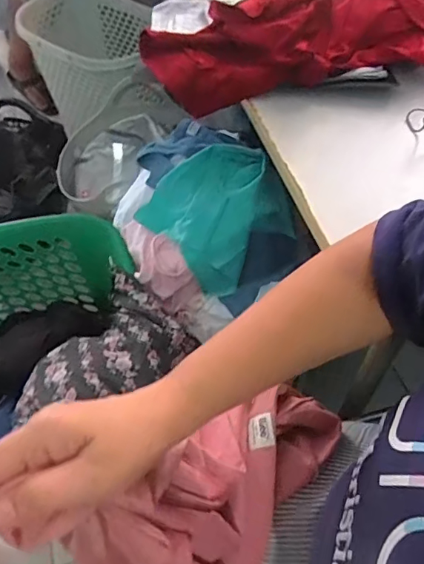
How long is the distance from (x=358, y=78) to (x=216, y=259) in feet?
1.050

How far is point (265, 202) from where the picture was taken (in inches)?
28.79

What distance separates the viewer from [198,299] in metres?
0.777

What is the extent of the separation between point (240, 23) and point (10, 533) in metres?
0.587

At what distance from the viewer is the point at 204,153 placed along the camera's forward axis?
75.5cm

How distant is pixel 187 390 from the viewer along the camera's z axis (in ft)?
1.064

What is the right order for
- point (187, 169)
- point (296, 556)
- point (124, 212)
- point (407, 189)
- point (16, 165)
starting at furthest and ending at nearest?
point (16, 165), point (124, 212), point (187, 169), point (407, 189), point (296, 556)

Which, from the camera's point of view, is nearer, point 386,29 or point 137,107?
point 386,29

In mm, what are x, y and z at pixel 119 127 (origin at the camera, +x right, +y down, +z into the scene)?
(-212, -360, 1116)

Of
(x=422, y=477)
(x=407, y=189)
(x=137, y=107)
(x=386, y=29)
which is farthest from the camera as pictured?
(x=137, y=107)

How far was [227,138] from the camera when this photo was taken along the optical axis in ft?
2.767

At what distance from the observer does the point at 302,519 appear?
1.515 ft

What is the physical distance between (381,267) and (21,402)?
484mm

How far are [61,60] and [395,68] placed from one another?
2.981ft

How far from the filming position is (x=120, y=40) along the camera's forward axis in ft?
4.690

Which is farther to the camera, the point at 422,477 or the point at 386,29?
the point at 386,29

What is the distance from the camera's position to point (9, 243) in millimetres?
851

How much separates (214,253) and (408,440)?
18.98 inches

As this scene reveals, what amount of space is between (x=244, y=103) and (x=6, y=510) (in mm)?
505

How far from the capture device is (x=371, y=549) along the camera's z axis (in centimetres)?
27.3

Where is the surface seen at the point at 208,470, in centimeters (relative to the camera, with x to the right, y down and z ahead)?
(-0.2, 15.7, 41.3)

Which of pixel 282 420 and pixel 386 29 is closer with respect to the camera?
pixel 282 420

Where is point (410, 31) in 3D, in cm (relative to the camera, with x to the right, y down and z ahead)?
(25.6, -32.4, 58.8)
